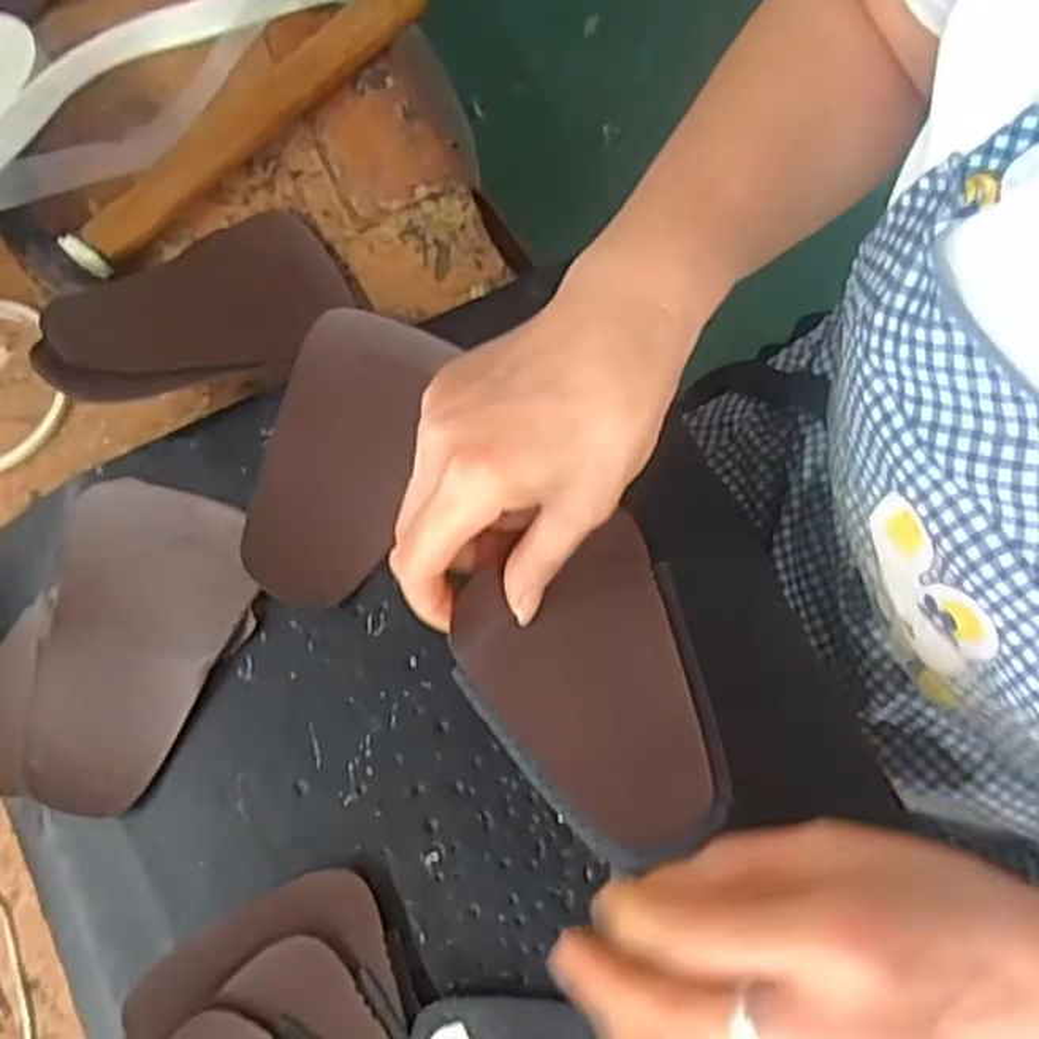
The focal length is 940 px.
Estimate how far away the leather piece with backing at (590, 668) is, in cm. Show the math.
Opposite edges: (496, 567), (626, 871)
True size ≈ 13.0 cm
Size in the image = √((626 − 496)² + (871 − 567)²) = 331 px
Depth = focal length × true size / size in the image = 940 × 13.0 / 331 = 36.9 cm
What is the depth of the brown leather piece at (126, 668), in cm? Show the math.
Opposite edges: (175, 489), (105, 816)
True size ≈ 13.6 cm
Size in the image = √((175 − 105)² + (816 − 489)²) = 334 px
Depth = focal length × true size / size in the image = 940 × 13.6 / 334 = 38.3 cm
